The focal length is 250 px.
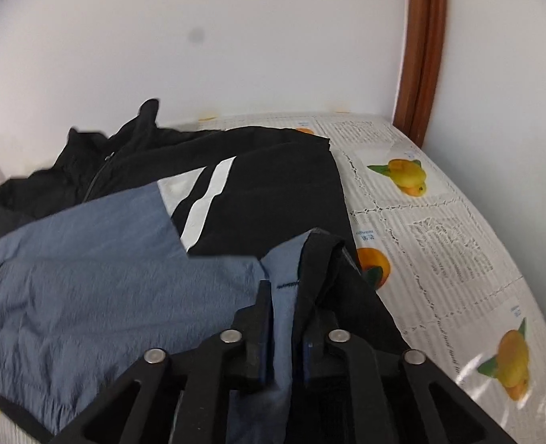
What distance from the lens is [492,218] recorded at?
0.272 m

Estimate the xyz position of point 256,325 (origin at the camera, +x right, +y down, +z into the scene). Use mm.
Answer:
(-6, 38, 86)

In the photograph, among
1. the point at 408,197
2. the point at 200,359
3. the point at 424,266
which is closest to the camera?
the point at 200,359

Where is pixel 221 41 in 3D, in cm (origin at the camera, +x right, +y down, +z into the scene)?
(-8.5, -28.9, 31.4)

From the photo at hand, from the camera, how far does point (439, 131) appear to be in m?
0.356

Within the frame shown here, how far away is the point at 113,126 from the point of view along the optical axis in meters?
0.366

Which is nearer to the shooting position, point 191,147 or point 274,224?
point 274,224

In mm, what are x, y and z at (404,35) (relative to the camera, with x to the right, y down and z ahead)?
(239, -346, 311)

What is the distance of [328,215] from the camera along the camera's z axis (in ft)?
0.665

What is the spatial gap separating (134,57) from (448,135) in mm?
558

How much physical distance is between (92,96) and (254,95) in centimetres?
30.7

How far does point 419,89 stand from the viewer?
35.2cm

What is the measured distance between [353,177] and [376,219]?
6.7 centimetres

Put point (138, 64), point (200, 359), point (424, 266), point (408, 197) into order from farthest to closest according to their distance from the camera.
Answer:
1. point (138, 64)
2. point (408, 197)
3. point (424, 266)
4. point (200, 359)

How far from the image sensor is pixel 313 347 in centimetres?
7.4

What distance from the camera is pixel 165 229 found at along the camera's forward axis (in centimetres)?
21.1

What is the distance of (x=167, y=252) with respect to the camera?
19.5cm

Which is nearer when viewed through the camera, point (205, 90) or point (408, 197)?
point (408, 197)

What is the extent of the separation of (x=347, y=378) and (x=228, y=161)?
241mm

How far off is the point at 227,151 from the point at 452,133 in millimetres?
372

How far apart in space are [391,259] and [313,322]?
0.427ft

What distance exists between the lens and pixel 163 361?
0.063 meters

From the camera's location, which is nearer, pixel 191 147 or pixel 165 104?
pixel 191 147
